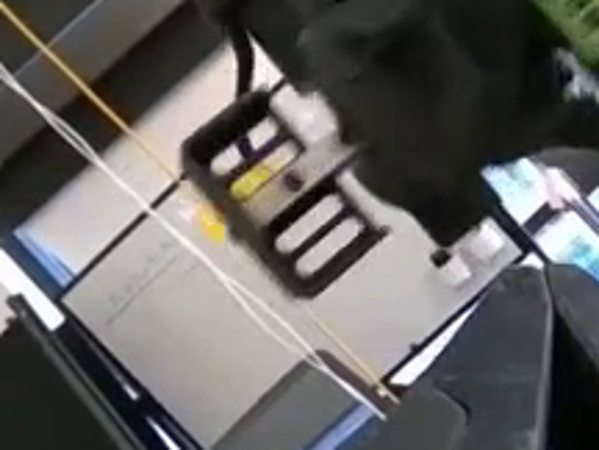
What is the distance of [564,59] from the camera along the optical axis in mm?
201

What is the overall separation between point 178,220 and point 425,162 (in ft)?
8.474

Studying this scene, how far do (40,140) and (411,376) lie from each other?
1489 mm

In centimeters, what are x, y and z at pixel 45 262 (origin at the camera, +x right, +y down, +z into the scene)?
(-81.8, 11.5, 318.2)

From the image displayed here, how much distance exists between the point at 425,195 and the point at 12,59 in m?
3.159

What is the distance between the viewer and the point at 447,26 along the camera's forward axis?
0.679 ft

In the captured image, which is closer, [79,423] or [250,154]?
[250,154]

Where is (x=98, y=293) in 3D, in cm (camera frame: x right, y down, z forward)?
(-58.4, 19.6, 286.3)

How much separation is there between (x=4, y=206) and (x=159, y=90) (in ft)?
2.124

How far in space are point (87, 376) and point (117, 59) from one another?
1084mm

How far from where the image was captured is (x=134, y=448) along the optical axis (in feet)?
8.455

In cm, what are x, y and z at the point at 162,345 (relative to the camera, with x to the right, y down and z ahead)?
(-38.7, 35.0, 279.5)

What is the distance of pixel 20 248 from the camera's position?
126.48 inches

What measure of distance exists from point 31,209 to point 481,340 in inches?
127.97

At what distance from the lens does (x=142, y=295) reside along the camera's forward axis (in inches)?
110.96

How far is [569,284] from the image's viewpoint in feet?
0.310

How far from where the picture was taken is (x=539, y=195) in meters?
2.799

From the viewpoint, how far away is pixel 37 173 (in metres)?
3.198

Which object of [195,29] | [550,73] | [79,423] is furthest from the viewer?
[195,29]

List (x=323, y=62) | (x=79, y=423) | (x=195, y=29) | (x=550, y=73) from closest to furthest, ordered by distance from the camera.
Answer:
(x=550, y=73)
(x=323, y=62)
(x=79, y=423)
(x=195, y=29)

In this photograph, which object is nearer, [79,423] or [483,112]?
[483,112]

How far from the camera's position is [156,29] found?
10.233 ft

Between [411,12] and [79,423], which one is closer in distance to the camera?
[411,12]
